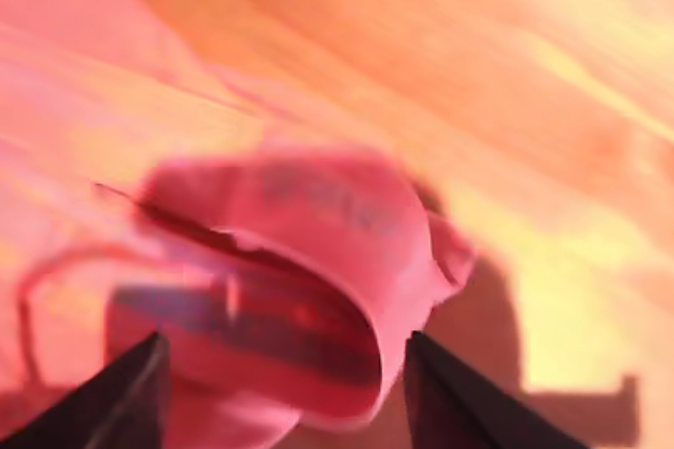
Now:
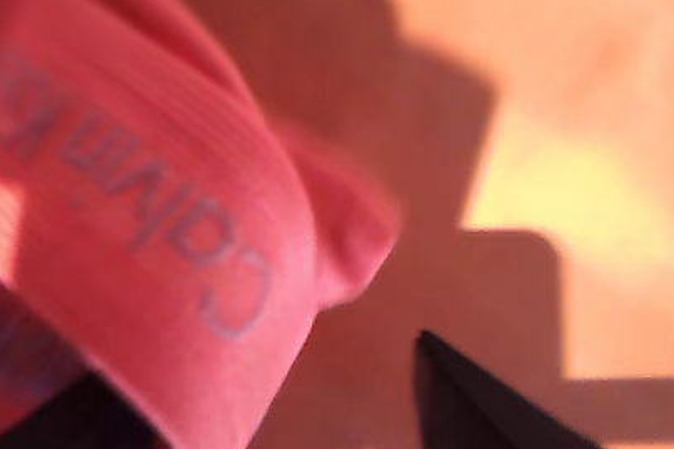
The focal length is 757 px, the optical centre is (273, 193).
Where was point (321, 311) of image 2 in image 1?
[440, 309]
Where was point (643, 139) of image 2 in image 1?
[638, 193]
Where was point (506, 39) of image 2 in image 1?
[541, 139]
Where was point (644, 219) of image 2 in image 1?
[646, 243]
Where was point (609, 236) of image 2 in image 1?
[623, 255]
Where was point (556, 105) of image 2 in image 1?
[578, 177]
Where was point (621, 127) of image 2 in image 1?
[622, 187]
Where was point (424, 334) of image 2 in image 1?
on the gripper
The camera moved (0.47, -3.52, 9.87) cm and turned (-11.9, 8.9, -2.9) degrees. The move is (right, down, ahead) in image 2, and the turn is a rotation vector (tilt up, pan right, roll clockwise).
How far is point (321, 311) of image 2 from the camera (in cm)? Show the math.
Same point in image 1: (440, 309)
Lens distortion: small
Corrected for the turn = (440, 309) rotated by (11.9, -8.9, 2.9) degrees = (316, 155)
Shift in y = 155 − 311 = -156 px
Pixels from centre = 155 − 193 = -38 px
Depth = (focal length × move down − pixels from centre × move ahead) / shift = (757 × (-3.52) − (-38) × 9.87) / (-156) = (-2664.64 − (-375.06)) / (-156) = -2289.58 / (-156) = 14.7 cm
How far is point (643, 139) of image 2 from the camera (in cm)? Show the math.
Same point in image 1: (638, 193)
Lens distortion: small
Corrected for the turn = (638, 193) rotated by (11.9, -8.9, 2.9) degrees = (511, 53)
Shift in x = 511 − 643 = -132 px
Pixels from centre = 511 − 273 = 238 px
Depth = (focal length × move right − pixels from centre × move ahead) / shift = (757 × 0.47 − 238 × 9.87) / (-132) = (355.79 − 2349.06) / (-132) = -1993.27 / (-132) = 15.1 cm
